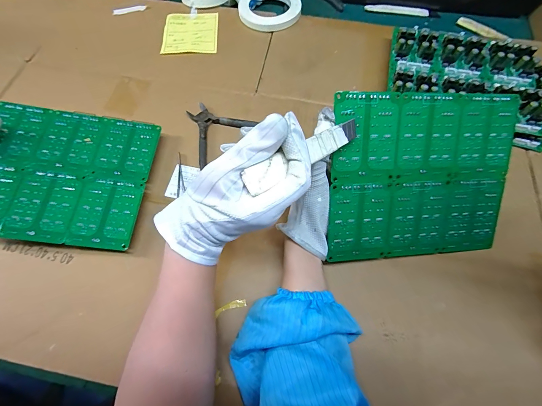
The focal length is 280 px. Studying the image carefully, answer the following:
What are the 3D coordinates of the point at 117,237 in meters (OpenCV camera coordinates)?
(-0.179, 0.041, 0.328)

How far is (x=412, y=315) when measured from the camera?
307 millimetres

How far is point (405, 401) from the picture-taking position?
278mm

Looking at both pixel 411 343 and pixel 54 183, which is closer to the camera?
pixel 411 343

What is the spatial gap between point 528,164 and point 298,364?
16.02 inches

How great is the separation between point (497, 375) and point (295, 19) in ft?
1.91

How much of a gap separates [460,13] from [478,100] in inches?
14.97

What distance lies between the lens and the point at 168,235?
231 mm

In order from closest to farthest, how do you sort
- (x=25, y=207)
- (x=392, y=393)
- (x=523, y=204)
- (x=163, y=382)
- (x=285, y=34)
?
(x=163, y=382) < (x=392, y=393) < (x=25, y=207) < (x=523, y=204) < (x=285, y=34)

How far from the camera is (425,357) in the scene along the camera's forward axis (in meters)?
0.29

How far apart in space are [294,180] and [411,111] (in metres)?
0.16

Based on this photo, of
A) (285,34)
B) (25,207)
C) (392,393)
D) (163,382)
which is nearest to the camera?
(163,382)

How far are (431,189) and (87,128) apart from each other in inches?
17.09

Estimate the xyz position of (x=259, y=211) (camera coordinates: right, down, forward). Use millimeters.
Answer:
(-8, 6, 206)

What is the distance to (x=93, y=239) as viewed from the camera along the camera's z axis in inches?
12.72

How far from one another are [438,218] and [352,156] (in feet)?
0.43

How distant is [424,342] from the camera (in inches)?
11.69

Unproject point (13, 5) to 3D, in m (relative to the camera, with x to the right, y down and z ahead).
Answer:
(-0.489, -0.375, 0.531)

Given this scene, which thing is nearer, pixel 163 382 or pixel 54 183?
pixel 163 382

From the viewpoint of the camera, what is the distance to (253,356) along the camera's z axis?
28.3 centimetres

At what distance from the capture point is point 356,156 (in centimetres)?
28.3

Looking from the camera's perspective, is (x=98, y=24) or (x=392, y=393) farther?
(x=98, y=24)

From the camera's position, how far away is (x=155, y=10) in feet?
1.72
